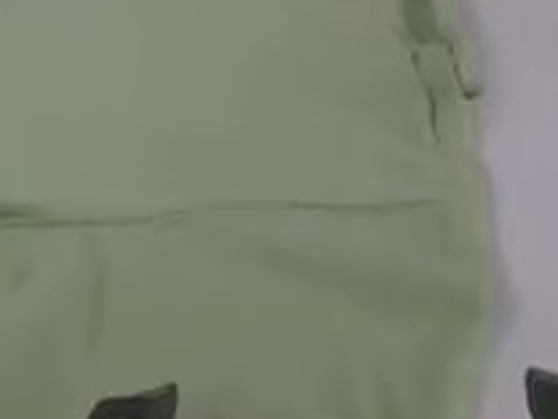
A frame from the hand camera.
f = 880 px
> Which would the camera see as farther away: pixel column 14, row 310 or pixel column 423, row 142?
pixel column 423, row 142
> Camera-to-pixel column 6, row 396 range? Round it. Don't use digits.
twenty-five centimetres
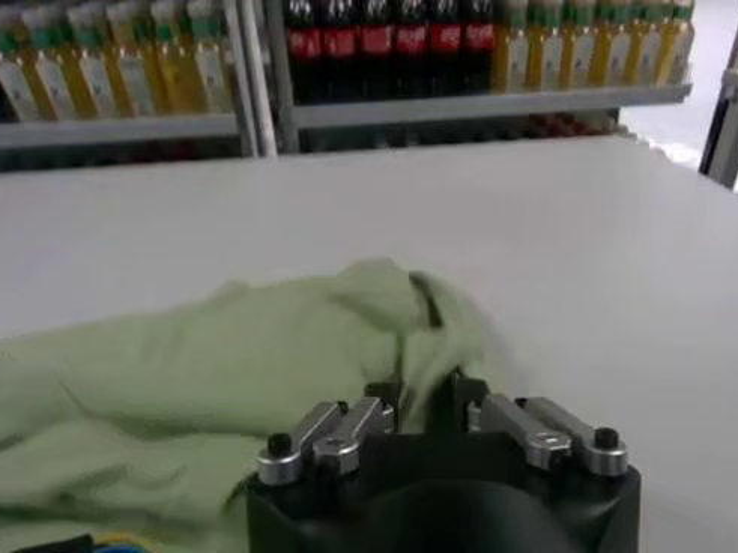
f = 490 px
> Which would the camera see as farther away: pixel column 597, row 407 or pixel column 251, row 122?
pixel column 251, row 122
> Camera-to-pixel column 442, row 257 range? Round it. Don't use digits.
thirty-five centimetres
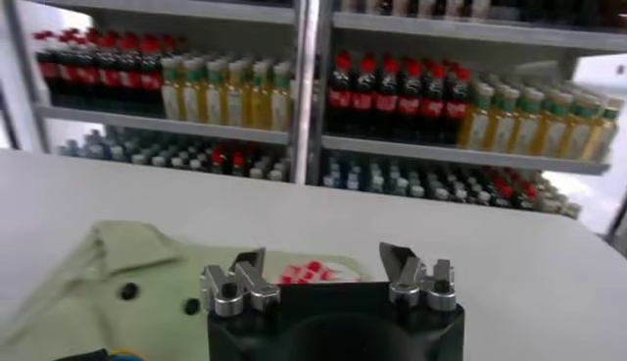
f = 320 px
> Which would the camera see as farther away: pixel column 110, row 104 or pixel column 54, row 152?
pixel column 54, row 152
> Camera-to-pixel column 507, row 292 range? Round it. Don't use digits.
thirty-four centimetres
